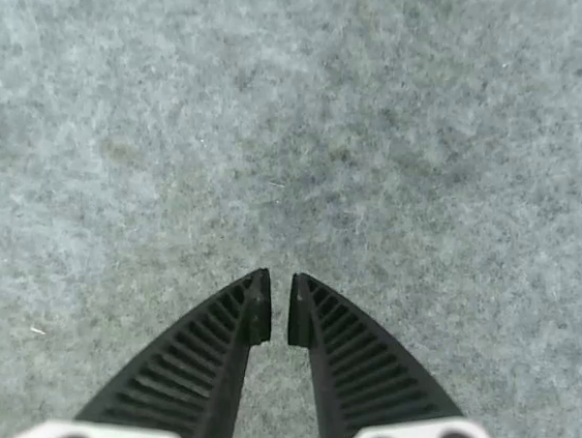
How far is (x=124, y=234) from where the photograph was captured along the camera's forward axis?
0.509 feet

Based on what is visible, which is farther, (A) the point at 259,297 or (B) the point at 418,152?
(B) the point at 418,152

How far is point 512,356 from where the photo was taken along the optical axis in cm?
15.6

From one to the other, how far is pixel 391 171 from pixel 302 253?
40 mm

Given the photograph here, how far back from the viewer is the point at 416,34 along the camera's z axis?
14.8cm

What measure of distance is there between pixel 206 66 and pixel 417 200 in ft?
0.27

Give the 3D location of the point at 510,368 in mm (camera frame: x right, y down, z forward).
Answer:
(73, 49, 156)

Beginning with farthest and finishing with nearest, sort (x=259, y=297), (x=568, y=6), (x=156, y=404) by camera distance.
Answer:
(x=568, y=6), (x=259, y=297), (x=156, y=404)

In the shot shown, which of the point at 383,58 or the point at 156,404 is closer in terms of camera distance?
the point at 156,404

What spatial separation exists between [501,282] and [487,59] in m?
0.07

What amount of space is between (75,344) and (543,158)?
0.17 metres

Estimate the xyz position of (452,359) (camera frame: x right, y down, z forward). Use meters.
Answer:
(0.054, 0.047, 0.157)

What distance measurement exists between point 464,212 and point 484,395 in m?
0.06

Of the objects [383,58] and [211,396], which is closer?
[211,396]

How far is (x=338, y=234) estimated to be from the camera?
6.05 inches

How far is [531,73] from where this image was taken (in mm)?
149

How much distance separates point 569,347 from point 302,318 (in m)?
0.10

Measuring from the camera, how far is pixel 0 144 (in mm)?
154

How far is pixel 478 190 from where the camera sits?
152 mm

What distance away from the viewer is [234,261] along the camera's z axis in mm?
155

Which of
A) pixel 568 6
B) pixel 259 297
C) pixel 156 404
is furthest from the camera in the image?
pixel 568 6

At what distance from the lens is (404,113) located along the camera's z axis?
15.1 centimetres

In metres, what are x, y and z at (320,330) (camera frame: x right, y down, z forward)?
(0.007, 0.025, 0.107)
